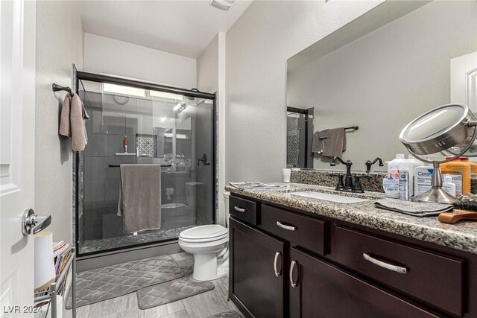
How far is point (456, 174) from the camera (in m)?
0.865
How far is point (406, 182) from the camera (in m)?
0.964
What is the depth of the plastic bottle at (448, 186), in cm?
85.9
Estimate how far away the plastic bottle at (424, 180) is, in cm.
92.4
